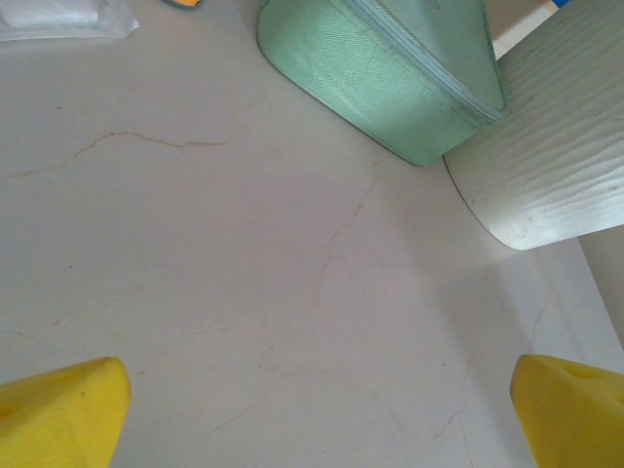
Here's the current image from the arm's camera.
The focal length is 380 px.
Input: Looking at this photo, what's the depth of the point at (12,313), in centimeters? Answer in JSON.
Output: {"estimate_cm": 15.6}
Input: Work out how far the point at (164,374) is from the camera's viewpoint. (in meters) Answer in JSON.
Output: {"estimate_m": 0.182}
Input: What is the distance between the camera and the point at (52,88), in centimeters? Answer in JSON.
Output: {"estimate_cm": 19.9}
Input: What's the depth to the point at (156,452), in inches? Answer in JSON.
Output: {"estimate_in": 6.6}
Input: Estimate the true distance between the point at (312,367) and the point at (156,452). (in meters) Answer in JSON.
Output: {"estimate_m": 0.096}
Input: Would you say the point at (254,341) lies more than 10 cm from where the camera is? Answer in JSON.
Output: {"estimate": true}
